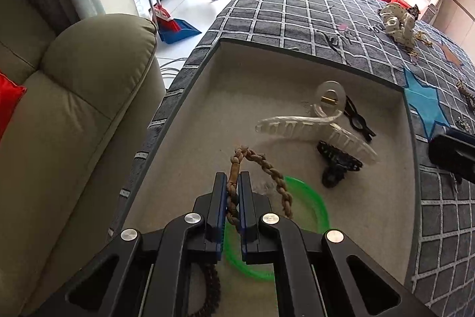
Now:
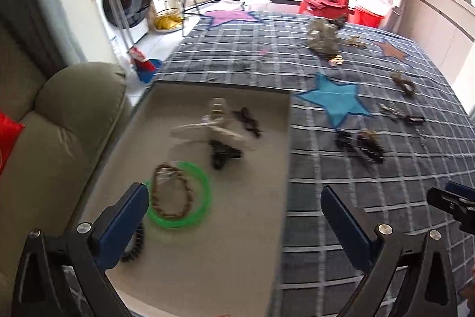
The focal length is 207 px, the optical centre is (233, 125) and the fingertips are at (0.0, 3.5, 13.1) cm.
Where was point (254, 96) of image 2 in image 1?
[356, 83]
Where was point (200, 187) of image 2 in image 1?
[305, 212]
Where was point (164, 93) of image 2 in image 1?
[233, 58]
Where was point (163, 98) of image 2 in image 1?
[231, 64]
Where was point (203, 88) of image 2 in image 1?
[290, 58]
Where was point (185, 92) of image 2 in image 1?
[263, 60]
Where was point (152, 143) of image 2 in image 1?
[216, 130]
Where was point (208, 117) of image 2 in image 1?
[318, 107]
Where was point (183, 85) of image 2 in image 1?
[262, 50]
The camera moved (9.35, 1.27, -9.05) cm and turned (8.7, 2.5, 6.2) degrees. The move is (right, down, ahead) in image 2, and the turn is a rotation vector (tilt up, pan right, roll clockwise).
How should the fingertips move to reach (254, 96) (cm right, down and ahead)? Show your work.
In image 1: (356, 83)
Lens distortion: too large to triangulate
Depth ~ 28.5 cm
Right of the camera = (x - centre x) * depth / focal length = (254 - 233) * 28.5 / 207 = 2.9 cm
Down from the camera = (y - centre y) * depth / focal length = (96 - 125) * 28.5 / 207 = -4.0 cm
From the fingertips = (right, down, depth) - fingertips = (2.9, -4.0, 28.5) - (0.0, 3.5, 13.1) = (2.9, -7.5, 15.4) cm
Between the fingers? no
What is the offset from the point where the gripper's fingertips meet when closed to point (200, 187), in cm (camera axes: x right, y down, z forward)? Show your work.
In image 1: (305, 212)
Lens distortion: too large to triangulate
Depth ~ 21.2 cm
Right of the camera ~ -3.6 cm
Down from the camera ~ 6.6 cm
From the fingertips = (right, down, depth) - fingertips = (-3.6, 6.6, 21.2) - (0.0, 3.5, 13.1) = (-3.6, 3.1, 8.1) cm
Between the fingers? no
